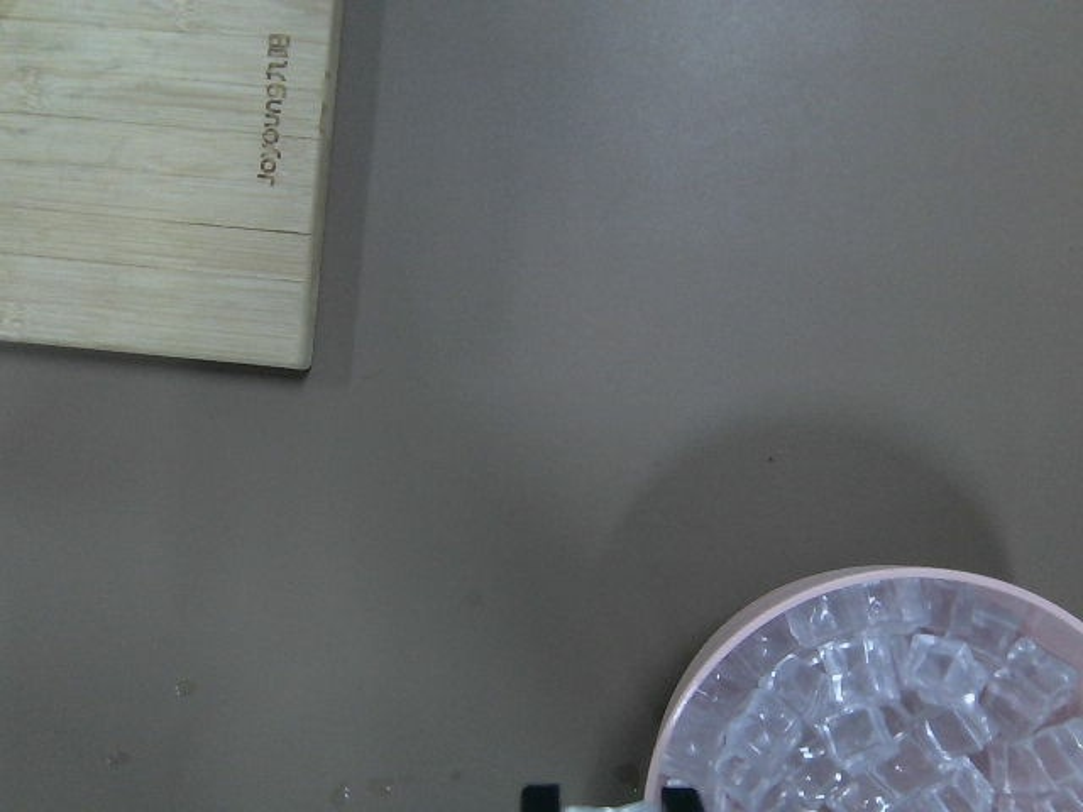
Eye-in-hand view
In the real world, how wide is the ice at pixel 858,663 in inches?
Answer:
~1.0 inches
Depth of the ice at pixel 858,663 from the viewer in inches?
Answer:
~12.4 inches
